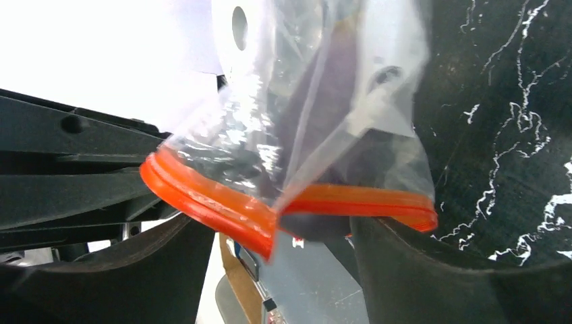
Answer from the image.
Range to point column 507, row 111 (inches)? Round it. 8 inches
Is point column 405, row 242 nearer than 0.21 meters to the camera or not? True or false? True
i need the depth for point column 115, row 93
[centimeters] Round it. 58 centimeters
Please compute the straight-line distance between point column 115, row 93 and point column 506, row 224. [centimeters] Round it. 65 centimeters
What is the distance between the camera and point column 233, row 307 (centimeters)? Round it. 139 centimeters
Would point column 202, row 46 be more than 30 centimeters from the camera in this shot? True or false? True
